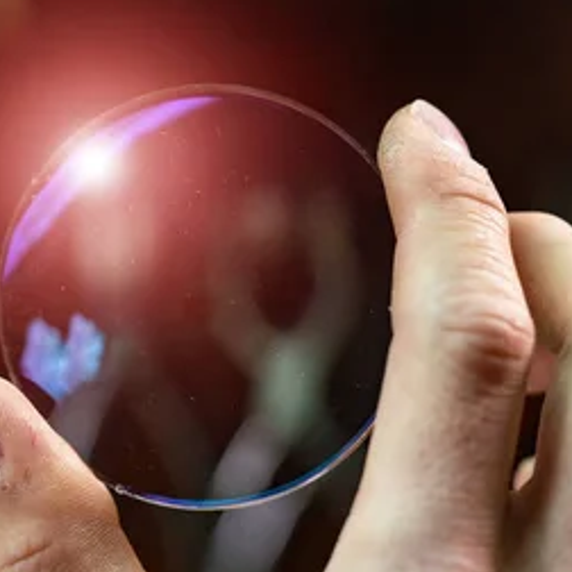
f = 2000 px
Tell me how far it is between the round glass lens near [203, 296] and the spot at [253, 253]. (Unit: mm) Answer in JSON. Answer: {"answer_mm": 13}
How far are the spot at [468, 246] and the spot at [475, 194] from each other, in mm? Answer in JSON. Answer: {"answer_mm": 10}
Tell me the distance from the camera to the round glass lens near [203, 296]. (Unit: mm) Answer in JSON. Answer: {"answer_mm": 334}
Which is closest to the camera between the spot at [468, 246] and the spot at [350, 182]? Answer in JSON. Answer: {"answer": "spot at [468, 246]"}
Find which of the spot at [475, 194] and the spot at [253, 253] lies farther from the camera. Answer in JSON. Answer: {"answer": "spot at [253, 253]"}
